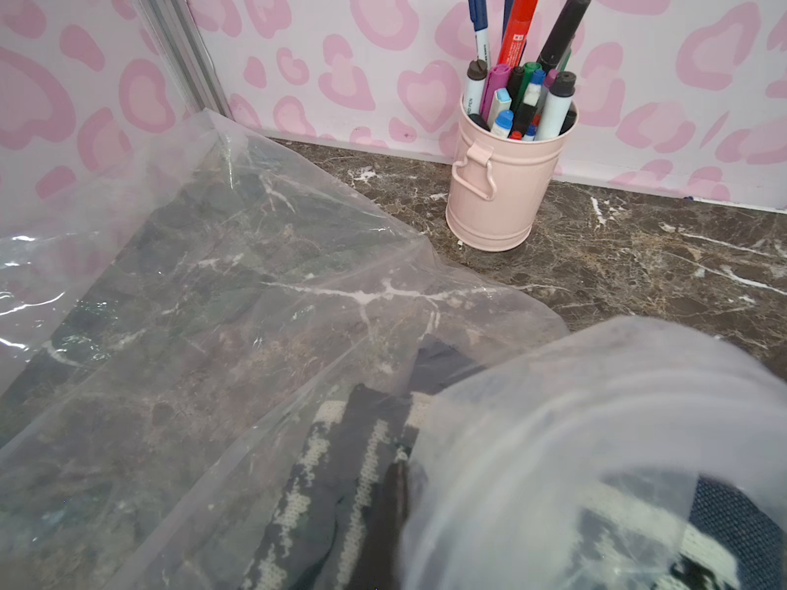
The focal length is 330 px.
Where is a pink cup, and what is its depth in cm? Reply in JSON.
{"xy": [501, 170], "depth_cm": 25.7}
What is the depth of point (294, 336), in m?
0.285
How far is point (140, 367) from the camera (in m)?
0.271
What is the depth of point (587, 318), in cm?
29.3
